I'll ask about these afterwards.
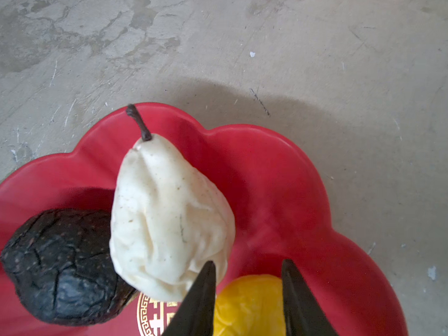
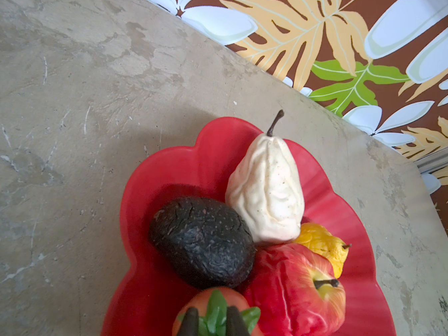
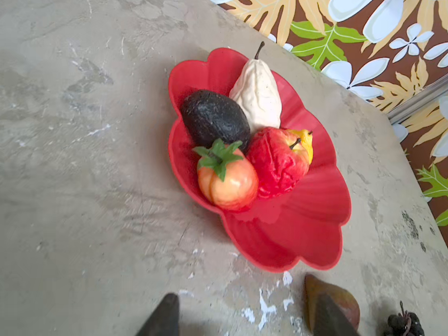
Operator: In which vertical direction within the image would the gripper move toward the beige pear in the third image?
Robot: Up
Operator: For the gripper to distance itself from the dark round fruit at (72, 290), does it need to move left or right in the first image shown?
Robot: Right
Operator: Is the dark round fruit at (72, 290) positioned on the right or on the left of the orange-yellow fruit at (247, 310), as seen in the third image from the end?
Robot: Left
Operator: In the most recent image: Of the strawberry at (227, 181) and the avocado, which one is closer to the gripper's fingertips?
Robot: The strawberry
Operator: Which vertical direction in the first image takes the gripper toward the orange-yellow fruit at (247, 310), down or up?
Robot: Down
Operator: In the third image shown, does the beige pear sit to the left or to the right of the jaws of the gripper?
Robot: Right
